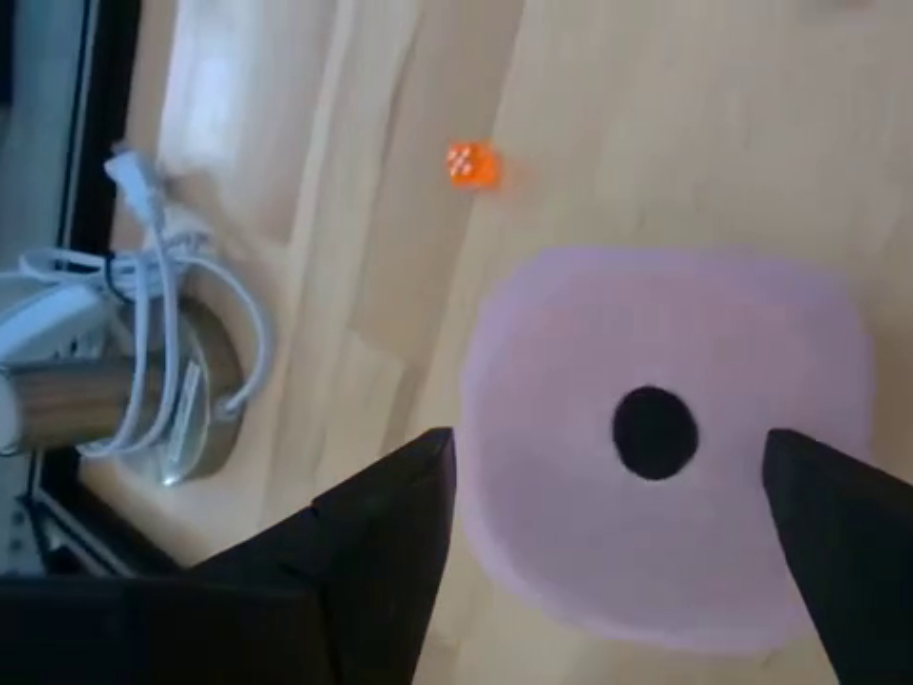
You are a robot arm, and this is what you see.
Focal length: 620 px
In photo terms, if a rope tied to the metal cup is pulled rightwards, does the metal cup move away from the centre or toward the centre?
Answer: toward the centre
To drag the metal cup away from the centre of the photo, which way should it be pulled, left or right?
Answer: left
Treating the picture as a map oriented with south at the top, which is further south: the tiny orange die at x=472, y=166 or the metal cup?
Answer: the tiny orange die
